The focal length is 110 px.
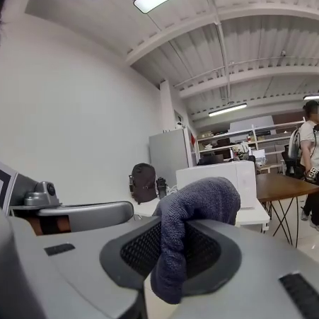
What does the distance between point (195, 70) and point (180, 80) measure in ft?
1.291

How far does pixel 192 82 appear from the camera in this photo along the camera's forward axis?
82.64 inches

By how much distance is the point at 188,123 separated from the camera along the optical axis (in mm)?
2636

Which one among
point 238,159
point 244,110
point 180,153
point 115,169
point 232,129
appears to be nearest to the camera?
point 115,169

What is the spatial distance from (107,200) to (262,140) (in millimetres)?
4038

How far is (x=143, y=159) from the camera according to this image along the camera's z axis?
144.4 centimetres

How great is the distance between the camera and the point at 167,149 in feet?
4.392

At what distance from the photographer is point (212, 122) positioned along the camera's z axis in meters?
3.648

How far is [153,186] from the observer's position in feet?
3.354

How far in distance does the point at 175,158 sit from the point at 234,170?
2.833 feet

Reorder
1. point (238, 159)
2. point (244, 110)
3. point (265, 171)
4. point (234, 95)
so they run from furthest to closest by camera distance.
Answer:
1. point (244, 110)
2. point (234, 95)
3. point (265, 171)
4. point (238, 159)

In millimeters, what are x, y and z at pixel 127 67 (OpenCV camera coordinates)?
(-542, -1434, 1357)

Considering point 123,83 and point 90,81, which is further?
point 123,83

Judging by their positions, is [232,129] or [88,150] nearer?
[88,150]

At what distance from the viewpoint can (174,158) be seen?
1.298 metres

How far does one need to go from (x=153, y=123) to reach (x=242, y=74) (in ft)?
7.518

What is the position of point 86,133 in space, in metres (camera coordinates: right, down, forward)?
(-0.666, -0.227, 0.878)

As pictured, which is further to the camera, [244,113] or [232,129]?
[232,129]

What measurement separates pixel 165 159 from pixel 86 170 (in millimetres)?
870

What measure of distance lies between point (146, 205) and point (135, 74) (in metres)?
1.922

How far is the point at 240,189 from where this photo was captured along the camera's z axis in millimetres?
434

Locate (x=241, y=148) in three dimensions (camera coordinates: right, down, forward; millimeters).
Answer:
(1453, -193, 1581)

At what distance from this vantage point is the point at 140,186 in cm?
95.4
